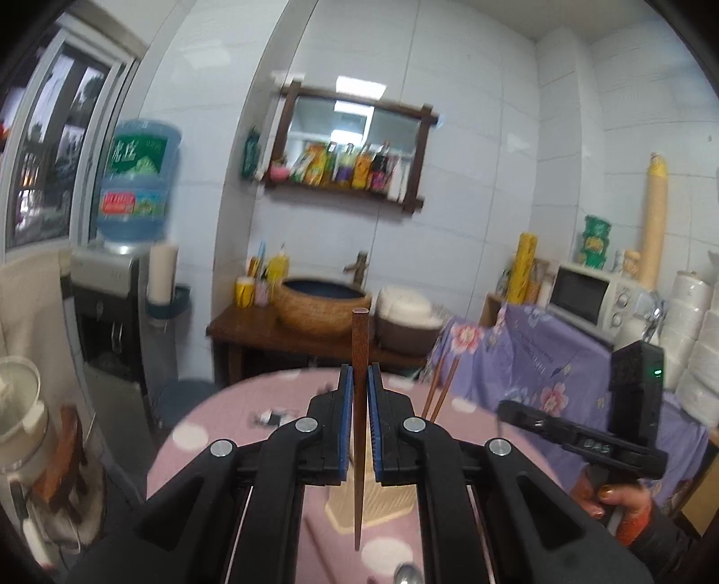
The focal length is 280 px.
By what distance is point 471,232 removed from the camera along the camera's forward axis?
133.2 cm

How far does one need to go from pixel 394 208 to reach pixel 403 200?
0.074 metres

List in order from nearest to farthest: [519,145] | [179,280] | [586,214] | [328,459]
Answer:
[328,459] → [179,280] → [586,214] → [519,145]

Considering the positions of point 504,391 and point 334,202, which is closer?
point 504,391

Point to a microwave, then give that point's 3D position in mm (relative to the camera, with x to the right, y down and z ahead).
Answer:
[588,296], at (916, -22, 827)

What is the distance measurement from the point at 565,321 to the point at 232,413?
4.019 feet

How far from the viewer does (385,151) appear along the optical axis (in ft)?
3.587

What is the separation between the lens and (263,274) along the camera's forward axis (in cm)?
115.4

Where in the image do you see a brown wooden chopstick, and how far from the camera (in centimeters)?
(360, 332), 10.7 centimeters

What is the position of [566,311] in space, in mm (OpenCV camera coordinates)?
(883, 42, 941)

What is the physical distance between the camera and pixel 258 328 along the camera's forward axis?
0.929 meters

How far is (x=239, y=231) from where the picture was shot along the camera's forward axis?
1.052 metres

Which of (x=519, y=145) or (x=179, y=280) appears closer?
(x=179, y=280)

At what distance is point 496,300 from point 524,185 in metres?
0.704

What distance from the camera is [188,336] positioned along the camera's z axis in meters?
0.907

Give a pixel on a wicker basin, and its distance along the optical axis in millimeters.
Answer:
(324, 310), 907 millimeters

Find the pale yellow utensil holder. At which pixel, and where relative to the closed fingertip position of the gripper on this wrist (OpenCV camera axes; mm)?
(389,506), offset (42, 256, 179)

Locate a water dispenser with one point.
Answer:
(116, 324)

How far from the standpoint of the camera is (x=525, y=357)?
3.380 ft

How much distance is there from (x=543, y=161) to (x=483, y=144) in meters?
0.407

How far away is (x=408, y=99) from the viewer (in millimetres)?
1106

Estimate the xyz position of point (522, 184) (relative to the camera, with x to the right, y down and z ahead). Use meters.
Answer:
(0.933, -0.671, 1.282)

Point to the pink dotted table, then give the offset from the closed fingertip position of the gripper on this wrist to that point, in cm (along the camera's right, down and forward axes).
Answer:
[211, 427], offset (-28.3, 20.6, 30.2)
